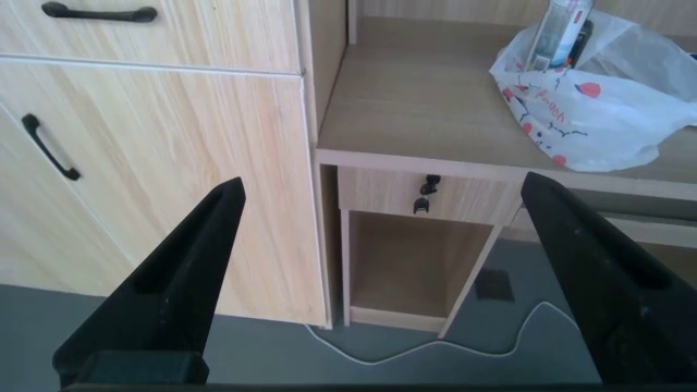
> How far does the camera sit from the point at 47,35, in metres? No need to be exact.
~0.42 metres
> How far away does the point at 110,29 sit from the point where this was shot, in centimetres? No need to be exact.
~40 centimetres
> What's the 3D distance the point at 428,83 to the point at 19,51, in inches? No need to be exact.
~22 inches
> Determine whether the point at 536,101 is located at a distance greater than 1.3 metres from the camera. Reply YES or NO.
NO
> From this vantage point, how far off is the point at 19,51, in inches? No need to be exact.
~17 inches
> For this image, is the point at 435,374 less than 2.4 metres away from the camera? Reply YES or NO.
YES
